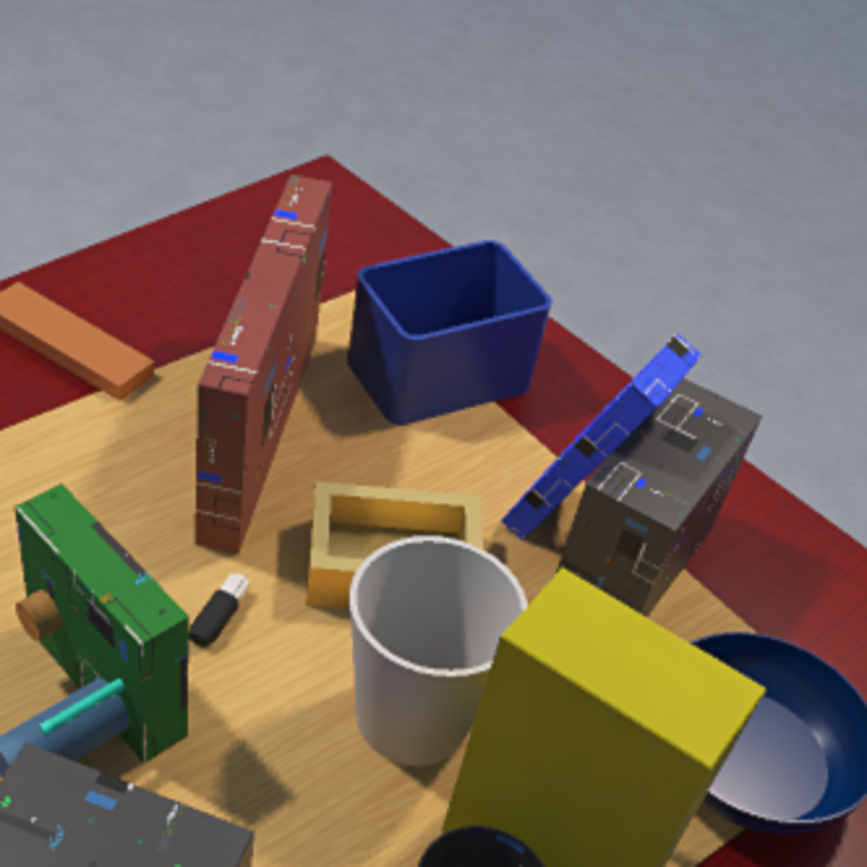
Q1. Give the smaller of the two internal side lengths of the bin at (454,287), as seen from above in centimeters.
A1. 6.9 centimetres.

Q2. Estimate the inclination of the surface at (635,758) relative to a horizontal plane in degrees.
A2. 90°.

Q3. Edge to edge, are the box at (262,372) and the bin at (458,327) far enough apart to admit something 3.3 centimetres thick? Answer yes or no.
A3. No.

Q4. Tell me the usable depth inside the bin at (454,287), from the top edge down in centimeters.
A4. 6.7 centimetres.

